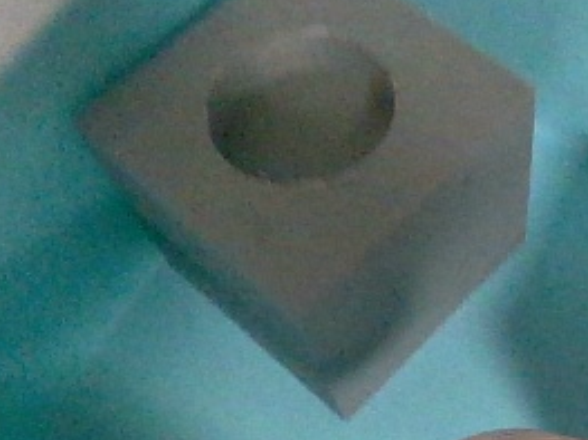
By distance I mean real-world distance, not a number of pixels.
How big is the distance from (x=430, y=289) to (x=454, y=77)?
0.06 meters

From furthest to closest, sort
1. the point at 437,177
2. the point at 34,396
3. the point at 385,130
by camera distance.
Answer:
the point at 34,396, the point at 385,130, the point at 437,177

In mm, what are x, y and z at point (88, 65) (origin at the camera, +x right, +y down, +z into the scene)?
(-54, -41, 258)

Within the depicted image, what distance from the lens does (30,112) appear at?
248 millimetres

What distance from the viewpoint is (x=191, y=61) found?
0.845ft

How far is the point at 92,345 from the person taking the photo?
0.31 m

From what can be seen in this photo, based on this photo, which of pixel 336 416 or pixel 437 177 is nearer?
pixel 437 177

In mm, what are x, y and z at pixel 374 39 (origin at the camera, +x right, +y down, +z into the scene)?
(23, -50, 252)

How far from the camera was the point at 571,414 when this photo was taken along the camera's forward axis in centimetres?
26.7

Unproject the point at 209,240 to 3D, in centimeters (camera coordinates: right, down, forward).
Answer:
(-2.0, 0.5, 22.7)

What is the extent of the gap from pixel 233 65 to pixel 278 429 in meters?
0.11

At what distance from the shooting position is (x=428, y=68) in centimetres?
24.3

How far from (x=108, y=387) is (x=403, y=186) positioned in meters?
0.13

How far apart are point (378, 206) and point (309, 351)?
0.138 ft

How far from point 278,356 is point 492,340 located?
7.0cm

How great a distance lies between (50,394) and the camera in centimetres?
29.9

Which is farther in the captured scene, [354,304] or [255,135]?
[255,135]

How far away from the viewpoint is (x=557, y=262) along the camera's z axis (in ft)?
0.97

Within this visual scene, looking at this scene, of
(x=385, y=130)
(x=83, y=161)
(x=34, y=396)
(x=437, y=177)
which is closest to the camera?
(x=437, y=177)

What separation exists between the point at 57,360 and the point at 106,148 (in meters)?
0.09

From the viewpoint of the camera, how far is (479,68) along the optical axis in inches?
9.47

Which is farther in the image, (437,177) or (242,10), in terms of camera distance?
(242,10)

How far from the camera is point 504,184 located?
0.25 m
